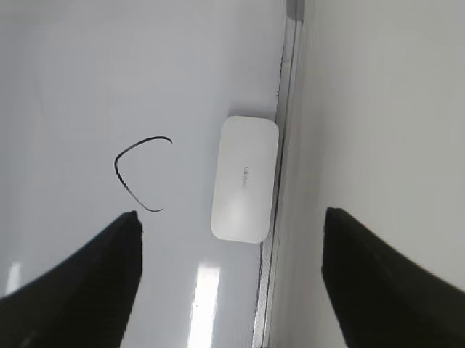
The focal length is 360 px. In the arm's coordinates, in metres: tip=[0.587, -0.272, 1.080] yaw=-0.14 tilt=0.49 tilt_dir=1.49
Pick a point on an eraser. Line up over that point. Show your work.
Eraser: pixel (245, 180)
Going straight down, the gripper lands at: (233, 199)
Error right in the picture: about 0.013 m
Error up in the picture: about 0.021 m
Picture right, in the arm's axes = (cos(yaw), sin(yaw)) = (cos(-0.14), sin(-0.14)) = (0.990, -0.140)
Picture up, in the arm's axes = (-sin(yaw), cos(yaw)) = (0.140, 0.990)
Move = error right * picture right + error up * picture up = 0.013 * (0.990, -0.140) + 0.021 * (0.140, 0.990) = (0.016, 0.019) m
New position = tip + move = (0.587, -0.272) + (0.016, 0.019) = (0.603, -0.253) m
Distance to move = sqrt(0.016^2 + 0.019^2) = 0.025 m
Already lined up (within 0.02 m)? 0.025 >= 0.02, so no
